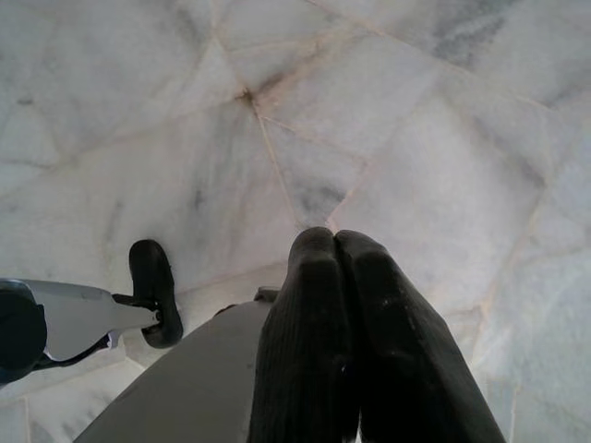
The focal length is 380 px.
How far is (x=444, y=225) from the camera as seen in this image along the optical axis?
2.130 ft

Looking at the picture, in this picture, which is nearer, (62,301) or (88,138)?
(62,301)

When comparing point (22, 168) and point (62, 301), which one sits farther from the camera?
point (22, 168)

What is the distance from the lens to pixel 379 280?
6.6 centimetres

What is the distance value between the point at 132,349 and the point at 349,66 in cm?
65.6

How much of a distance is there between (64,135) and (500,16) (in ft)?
2.800

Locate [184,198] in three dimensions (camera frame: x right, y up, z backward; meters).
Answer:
(-0.211, 0.039, -0.692)

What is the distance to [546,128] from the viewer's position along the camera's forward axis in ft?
2.119

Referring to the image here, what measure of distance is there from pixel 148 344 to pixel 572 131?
0.833 m

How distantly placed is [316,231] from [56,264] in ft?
2.551

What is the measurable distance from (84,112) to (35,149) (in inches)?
4.88

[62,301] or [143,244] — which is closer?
[62,301]

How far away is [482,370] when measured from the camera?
0.631 meters

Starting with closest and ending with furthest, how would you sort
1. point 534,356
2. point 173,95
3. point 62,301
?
point 62,301, point 534,356, point 173,95

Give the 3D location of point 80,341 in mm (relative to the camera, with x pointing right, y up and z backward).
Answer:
(-246, -137, -419)

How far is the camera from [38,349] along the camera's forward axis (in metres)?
0.361

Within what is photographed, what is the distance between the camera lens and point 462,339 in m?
0.637

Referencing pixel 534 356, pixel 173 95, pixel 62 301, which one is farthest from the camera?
pixel 173 95

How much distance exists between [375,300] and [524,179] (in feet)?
2.295

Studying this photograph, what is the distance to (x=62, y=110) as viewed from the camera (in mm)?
734

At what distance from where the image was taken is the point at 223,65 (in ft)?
2.308

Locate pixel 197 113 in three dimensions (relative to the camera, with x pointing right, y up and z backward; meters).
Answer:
(-0.190, 0.203, -0.701)

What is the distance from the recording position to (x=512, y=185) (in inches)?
25.38
